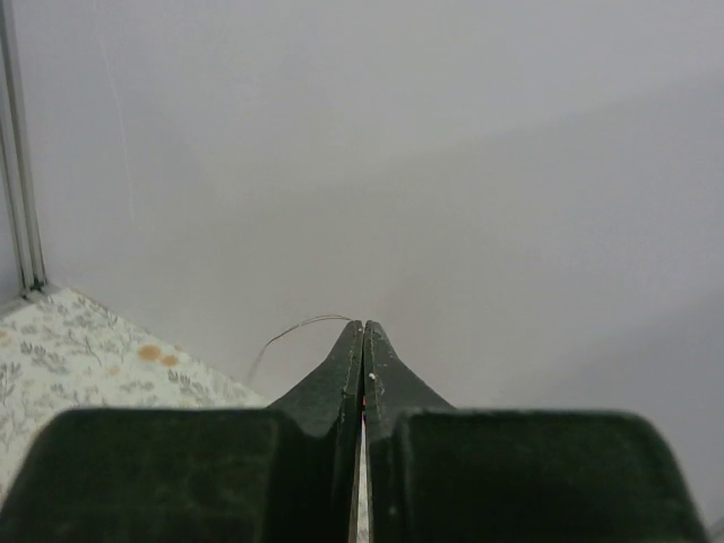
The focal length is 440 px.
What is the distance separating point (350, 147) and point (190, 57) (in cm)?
23.5

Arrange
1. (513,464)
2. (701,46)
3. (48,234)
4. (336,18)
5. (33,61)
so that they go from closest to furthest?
(513,464) < (701,46) < (336,18) < (33,61) < (48,234)

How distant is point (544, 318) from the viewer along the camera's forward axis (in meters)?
0.541

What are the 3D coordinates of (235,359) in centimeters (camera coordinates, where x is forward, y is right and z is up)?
(78.1, -23.1, -14.6)

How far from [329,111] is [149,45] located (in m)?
0.260

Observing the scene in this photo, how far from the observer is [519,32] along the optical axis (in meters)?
0.421

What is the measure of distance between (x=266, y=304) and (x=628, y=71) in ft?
1.794

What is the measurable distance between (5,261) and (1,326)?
133 mm

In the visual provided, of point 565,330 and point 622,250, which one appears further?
point 565,330

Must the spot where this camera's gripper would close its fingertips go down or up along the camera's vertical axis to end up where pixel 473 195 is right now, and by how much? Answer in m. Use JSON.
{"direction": "up", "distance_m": 0.112}

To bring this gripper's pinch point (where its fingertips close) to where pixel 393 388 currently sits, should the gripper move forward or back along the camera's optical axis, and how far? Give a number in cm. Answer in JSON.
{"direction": "back", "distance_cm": 6.1}

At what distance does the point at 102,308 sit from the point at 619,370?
0.878 m

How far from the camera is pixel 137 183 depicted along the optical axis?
0.677 meters

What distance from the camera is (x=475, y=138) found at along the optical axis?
47.7cm

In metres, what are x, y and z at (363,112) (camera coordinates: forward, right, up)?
(0.507, -0.003, 0.188)

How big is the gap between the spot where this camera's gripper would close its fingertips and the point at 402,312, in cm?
46.7

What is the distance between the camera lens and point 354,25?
47.0cm

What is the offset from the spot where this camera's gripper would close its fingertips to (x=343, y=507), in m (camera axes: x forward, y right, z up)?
(-0.086, -0.002, -0.014)

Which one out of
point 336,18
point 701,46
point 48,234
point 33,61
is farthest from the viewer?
point 48,234

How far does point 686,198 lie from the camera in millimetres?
432

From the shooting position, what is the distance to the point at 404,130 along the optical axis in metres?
0.500

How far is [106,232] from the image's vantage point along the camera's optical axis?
753 mm

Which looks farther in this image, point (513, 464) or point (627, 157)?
point (627, 157)

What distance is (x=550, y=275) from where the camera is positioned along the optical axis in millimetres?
515

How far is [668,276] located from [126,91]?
71.8 centimetres

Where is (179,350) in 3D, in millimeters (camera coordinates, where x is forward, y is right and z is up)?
(825, -350, -138)

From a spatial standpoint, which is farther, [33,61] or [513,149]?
[33,61]
